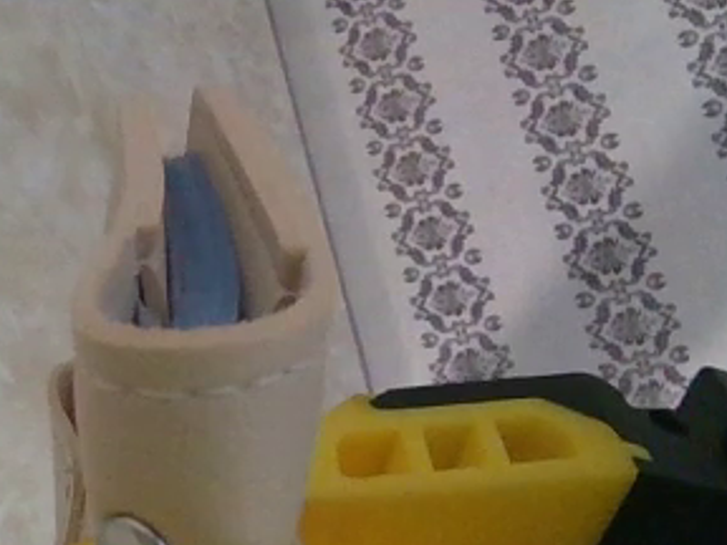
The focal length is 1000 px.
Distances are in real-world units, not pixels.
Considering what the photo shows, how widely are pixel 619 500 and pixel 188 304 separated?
0.09 meters

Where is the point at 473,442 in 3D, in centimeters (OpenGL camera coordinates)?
(1.5, -2.5, -14.9)

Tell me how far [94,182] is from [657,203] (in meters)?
0.50

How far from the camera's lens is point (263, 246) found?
76 millimetres

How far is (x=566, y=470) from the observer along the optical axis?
14.3 centimetres

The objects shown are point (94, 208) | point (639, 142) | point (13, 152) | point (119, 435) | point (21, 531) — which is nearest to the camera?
point (119, 435)

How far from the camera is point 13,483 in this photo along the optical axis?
377 millimetres

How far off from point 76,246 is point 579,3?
0.55m

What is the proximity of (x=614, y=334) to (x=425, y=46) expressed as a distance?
295 mm

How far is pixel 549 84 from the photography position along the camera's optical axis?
2.851 ft

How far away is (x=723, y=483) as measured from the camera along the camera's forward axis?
149 millimetres

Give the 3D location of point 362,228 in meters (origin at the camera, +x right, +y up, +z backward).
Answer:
(-0.004, 0.040, -0.911)

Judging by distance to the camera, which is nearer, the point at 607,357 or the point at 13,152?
the point at 13,152

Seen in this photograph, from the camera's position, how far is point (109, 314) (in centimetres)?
6.4

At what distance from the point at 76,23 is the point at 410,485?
1.492ft

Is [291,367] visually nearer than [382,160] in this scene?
Yes

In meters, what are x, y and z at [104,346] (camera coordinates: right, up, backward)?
(-0.015, -0.004, -0.057)

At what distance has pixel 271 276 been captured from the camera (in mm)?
73

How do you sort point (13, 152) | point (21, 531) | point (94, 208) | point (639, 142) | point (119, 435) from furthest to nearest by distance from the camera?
1. point (639, 142)
2. point (94, 208)
3. point (13, 152)
4. point (21, 531)
5. point (119, 435)

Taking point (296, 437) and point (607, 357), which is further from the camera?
point (607, 357)

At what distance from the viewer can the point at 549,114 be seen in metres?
0.87

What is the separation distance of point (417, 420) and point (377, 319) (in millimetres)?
753

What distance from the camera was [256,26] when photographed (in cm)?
82.7
